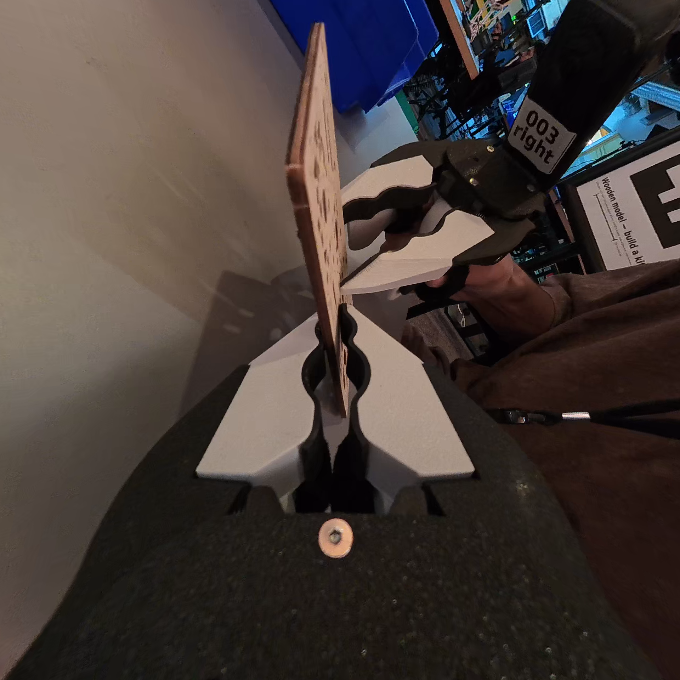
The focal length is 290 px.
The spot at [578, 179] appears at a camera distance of twenty-one inches.
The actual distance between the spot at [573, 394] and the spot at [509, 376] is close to two inches.
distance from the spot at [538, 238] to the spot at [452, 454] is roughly one hundred eight inches
